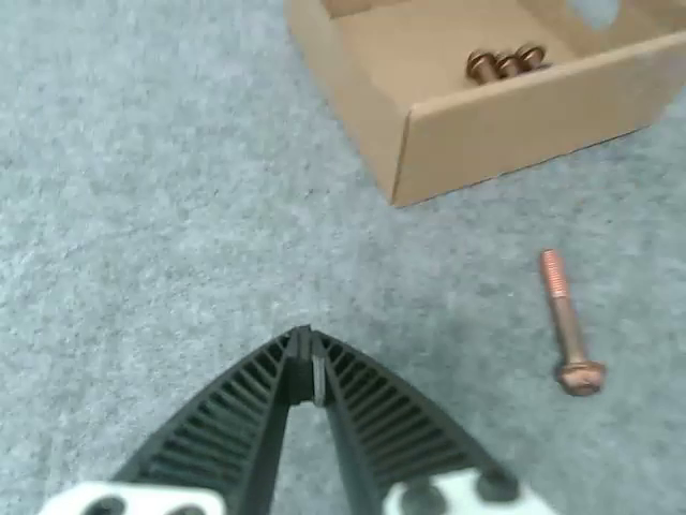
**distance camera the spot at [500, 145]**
About 262 mm.

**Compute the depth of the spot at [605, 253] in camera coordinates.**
About 260 mm.

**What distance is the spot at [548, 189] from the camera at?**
About 283 mm.

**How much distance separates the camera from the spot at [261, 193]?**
About 274 mm.

